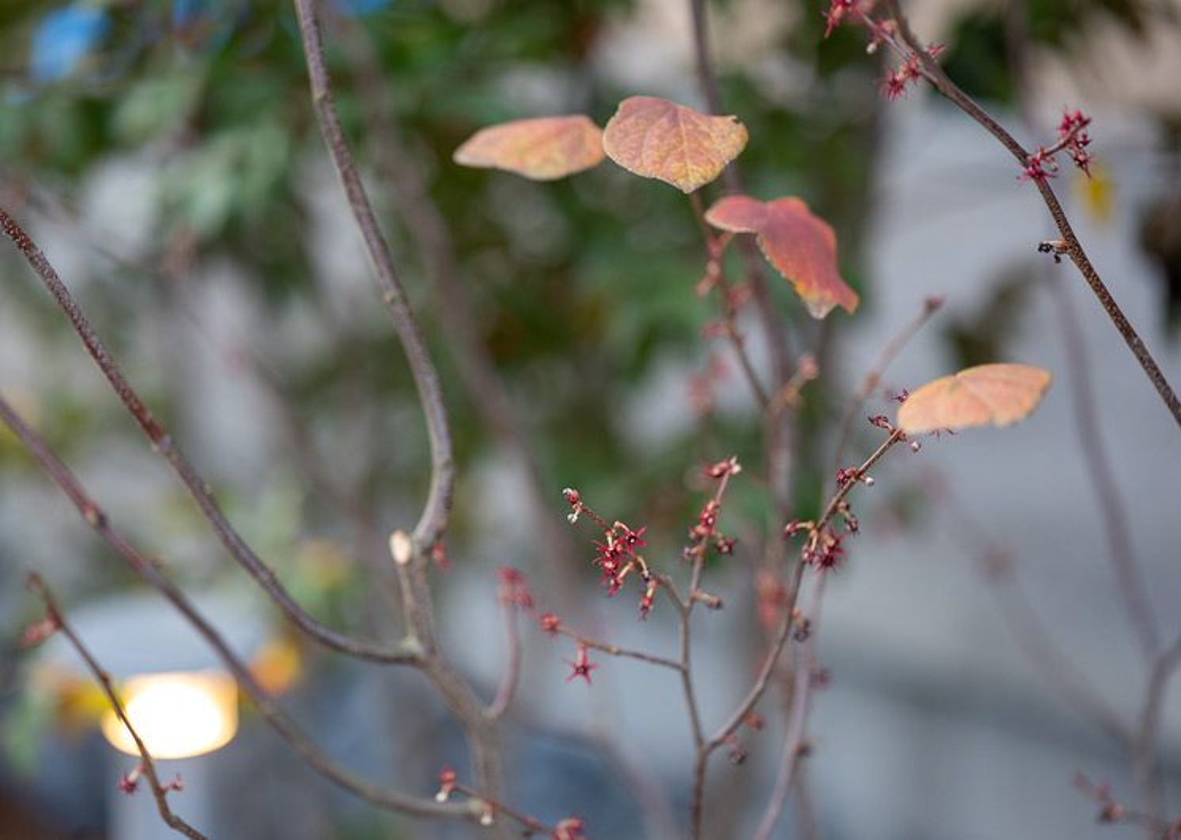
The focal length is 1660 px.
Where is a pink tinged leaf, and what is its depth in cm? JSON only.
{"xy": [791, 248], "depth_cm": 79.4}
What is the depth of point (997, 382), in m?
0.697
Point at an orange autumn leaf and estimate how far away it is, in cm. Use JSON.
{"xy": [975, 398], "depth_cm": 68.6}
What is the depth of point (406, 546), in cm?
84.6
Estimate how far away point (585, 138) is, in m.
0.877
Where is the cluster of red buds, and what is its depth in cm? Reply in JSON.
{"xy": [617, 553], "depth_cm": 74.8}
